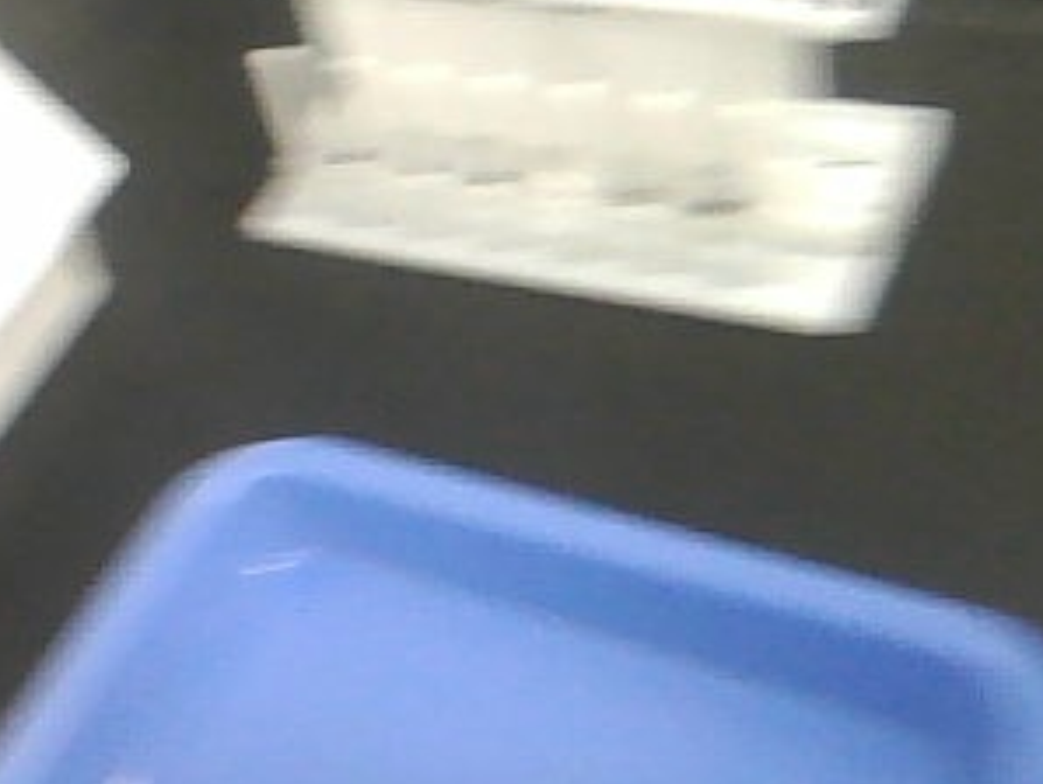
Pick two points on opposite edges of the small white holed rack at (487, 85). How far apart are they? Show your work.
Physical size: about 23.3 cm
Edge pixels: (252, 74), (916, 106)
Size in the image = sqrt((916 - 252)^2 + (106 - 74)^2) = 665 px
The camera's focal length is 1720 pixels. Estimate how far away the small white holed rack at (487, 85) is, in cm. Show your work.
Depth = focal length * physical size / size in the image = 1720 * 23.3 / 665 = 60.3 cm
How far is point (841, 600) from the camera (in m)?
0.450
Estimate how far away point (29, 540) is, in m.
0.580
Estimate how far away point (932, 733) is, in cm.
44.4
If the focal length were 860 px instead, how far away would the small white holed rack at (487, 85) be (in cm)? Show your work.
Depth = focal length * physical size / size in the image = 860 * 23.3 / 665 = 30.1 cm
